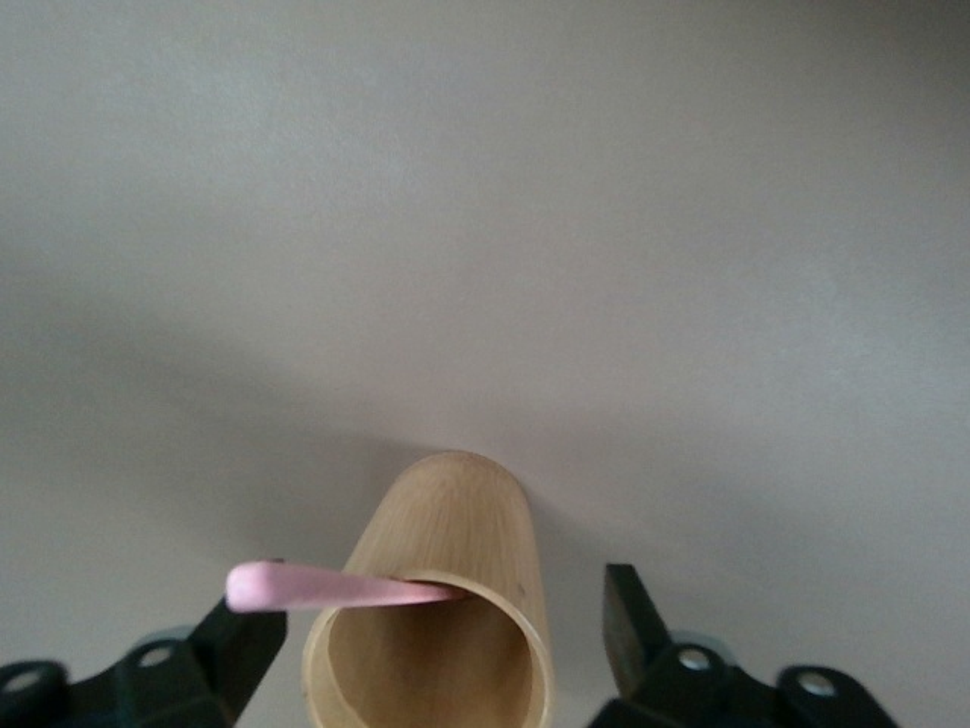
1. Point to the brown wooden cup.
[440, 615]
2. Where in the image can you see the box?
Can't see any box
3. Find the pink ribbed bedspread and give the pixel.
Not in the image
